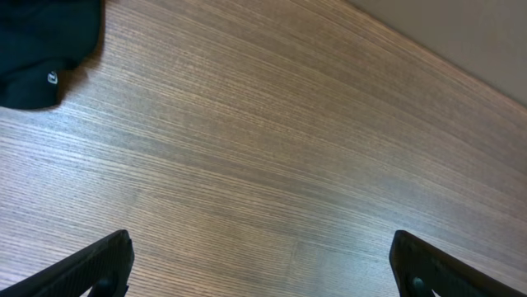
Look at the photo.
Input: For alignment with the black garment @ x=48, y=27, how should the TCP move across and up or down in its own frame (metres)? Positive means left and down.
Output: (0.18, -0.07)
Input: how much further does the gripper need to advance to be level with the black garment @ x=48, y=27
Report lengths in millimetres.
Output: 168
